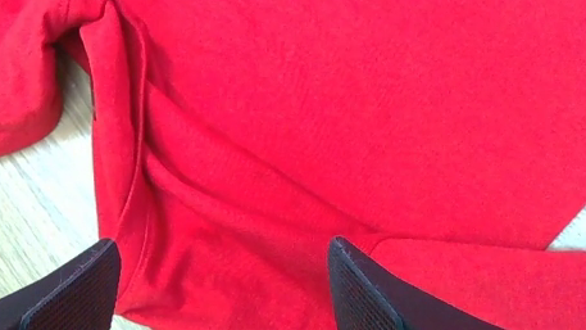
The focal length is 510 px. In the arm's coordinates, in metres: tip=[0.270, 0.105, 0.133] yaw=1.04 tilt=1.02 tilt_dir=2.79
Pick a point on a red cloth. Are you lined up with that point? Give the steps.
Red cloth: pixel (395, 64)
Spot straight below the gripper: (284, 247)
Gap right in the image: about 0.056 m
Gap up in the image: about 0.091 m
Image right, in the arm's axes = (cos(yaw), sin(yaw)) = (cos(1.04), sin(1.04)) = (0.506, 0.862)
Image up, in the arm's axes = (-sin(yaw), cos(yaw)) = (-0.862, 0.506)
Move = gap right * image right + gap up * image up = 0.056 * (0.506, 0.862) + 0.091 * (-0.862, 0.506) = (-0.050, 0.094) m
New position = tip + move = (0.270, 0.105) + (-0.050, 0.094) = (0.220, 0.199) m
Length of the move = sqrt((-0.050)^2 + 0.094^2) = 0.106 m
Lined up (within 0.02 m)? 0.106 >= 0.02, so no
